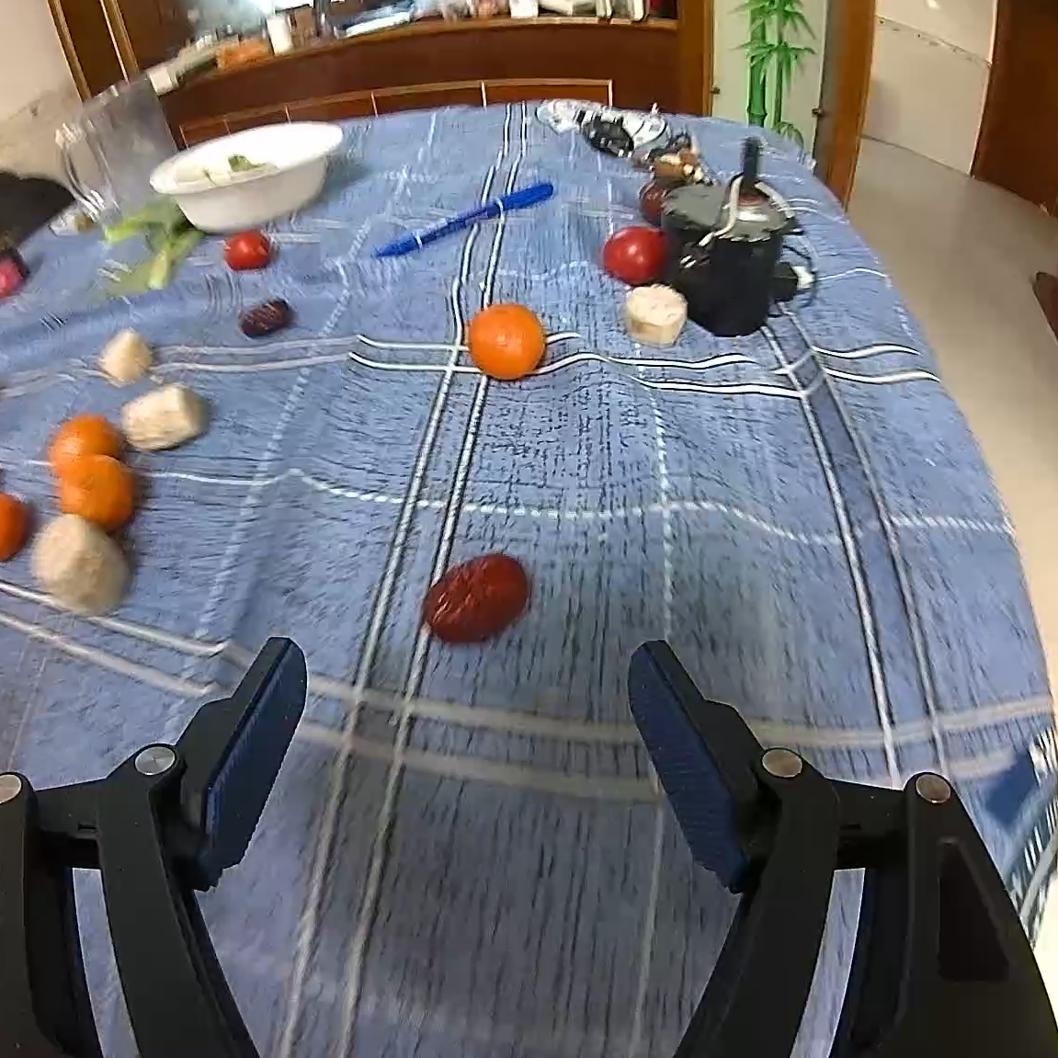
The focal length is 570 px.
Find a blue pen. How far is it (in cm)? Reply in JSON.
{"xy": [465, 220], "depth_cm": 31.8}
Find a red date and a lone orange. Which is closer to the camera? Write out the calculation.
Red date: pixel (476, 597), depth ~ 15.3 cm
Lone orange: pixel (506, 339), depth ~ 21.4 cm
Depths: 15.3 < 21.4
Closer to the camera: red date
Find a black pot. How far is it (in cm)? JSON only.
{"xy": [736, 259], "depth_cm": 19.9}
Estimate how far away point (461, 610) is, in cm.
15.3
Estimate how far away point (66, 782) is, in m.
0.140
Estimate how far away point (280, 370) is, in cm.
25.4
